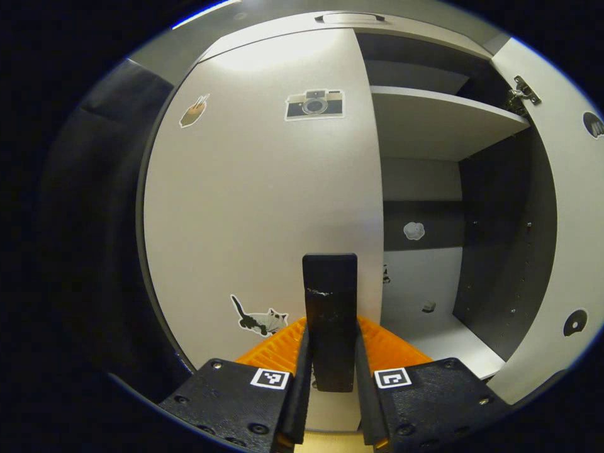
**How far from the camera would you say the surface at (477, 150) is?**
approx. 25.3 centimetres

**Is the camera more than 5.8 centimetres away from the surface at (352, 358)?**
yes

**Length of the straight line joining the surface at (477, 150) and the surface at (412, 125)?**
approx. 18.1 centimetres

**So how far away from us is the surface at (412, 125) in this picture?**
approx. 22.6 centimetres

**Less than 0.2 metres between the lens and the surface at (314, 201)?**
yes

